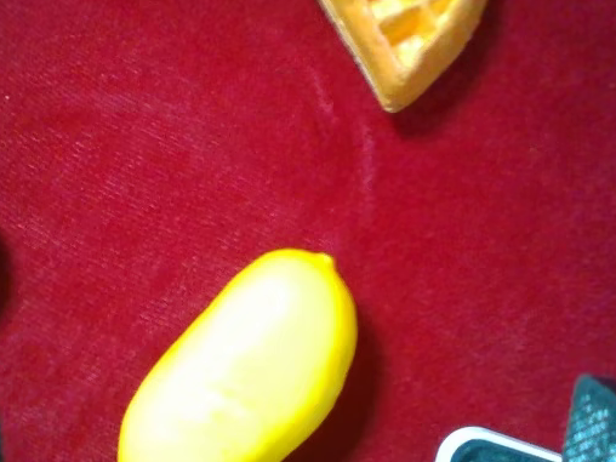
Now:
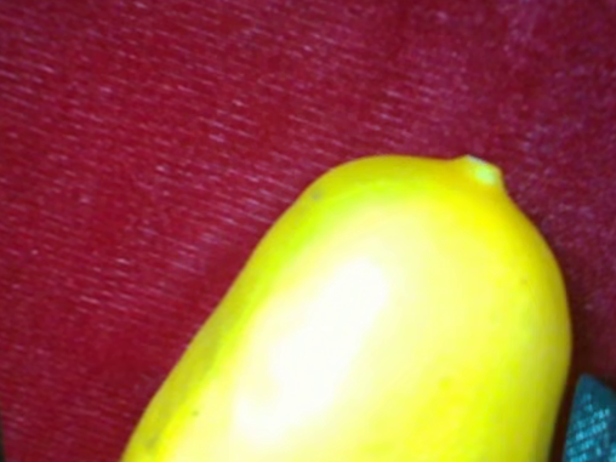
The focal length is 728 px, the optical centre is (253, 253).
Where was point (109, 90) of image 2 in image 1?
[178, 218]
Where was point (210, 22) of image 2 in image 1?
[230, 197]
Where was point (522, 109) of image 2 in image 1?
[363, 256]
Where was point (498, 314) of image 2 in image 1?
[321, 308]
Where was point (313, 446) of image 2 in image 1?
[241, 345]
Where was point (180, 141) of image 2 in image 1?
[206, 246]
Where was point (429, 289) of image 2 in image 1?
[295, 292]
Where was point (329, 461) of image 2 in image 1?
[246, 351]
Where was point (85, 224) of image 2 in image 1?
[152, 279]
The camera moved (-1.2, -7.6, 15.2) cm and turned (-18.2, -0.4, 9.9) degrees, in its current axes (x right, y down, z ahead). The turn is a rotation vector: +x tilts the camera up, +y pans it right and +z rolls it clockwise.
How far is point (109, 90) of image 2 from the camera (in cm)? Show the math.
In image 1: (178, 218)
Lens distortion: small
Corrected for the turn = (178, 218) rotated by (18.2, 0.4, -9.9) degrees = (152, -10)
Shift in y = -10 - 90 = -100 px
Pixels from centre = -10 - 253 = -263 px
Depth = (focal length * move down - pixels from centre * move ahead) / shift = (728 * (-7.6) - (-263) * 15.2) / (-100) = (-5532.8 - (-3997.6)) / (-100) = -1535.2 / (-100) = 15.4 cm
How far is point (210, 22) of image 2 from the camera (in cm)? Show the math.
In image 1: (230, 197)
Lens distortion: small
Corrected for the turn = (230, 197) rotated by (18.2, 0.4, -9.9) degrees = (202, -44)
Shift in y = -44 - 22 = -66 px
Pixels from centre = -44 - 253 = -297 px
Depth = (focal length * move down - pixels from centre * move ahead) / shift = (728 * (-7.6) - (-297) * 15.2) / (-66) = (-5532.8 - (-4514.4)) / (-66) = -1018.4 / (-66) = 15.4 cm
